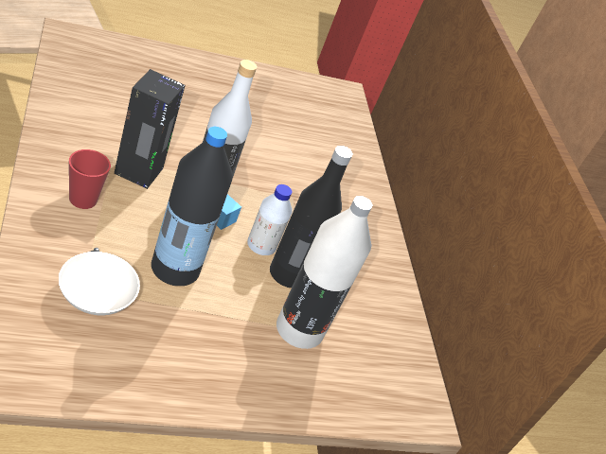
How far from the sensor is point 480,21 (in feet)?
5.45

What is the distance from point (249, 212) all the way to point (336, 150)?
1.117 ft

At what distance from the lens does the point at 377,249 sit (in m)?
1.66

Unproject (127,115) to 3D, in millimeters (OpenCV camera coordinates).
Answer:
(-316, -200, 1475)

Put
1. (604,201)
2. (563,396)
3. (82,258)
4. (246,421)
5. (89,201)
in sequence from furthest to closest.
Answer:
(563,396) > (604,201) > (89,201) > (82,258) > (246,421)

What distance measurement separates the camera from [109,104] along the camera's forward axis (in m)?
1.71

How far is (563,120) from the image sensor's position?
2252 mm

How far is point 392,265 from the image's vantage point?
163.6cm

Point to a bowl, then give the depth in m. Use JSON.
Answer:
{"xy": [98, 283], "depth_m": 1.366}

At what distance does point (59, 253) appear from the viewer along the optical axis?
54.72 inches

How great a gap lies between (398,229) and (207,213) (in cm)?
54.4

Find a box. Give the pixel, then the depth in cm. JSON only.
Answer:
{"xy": [149, 128], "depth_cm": 147.8}

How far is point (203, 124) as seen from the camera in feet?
5.79

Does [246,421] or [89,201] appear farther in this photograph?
[89,201]

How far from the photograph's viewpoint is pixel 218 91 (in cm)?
187.1

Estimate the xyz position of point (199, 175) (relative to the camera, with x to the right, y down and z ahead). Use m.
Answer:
(-0.160, -0.079, 1.261)

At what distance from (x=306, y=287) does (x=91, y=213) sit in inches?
17.13

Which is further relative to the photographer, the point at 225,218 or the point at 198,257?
the point at 225,218

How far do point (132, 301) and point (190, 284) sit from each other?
0.14 metres
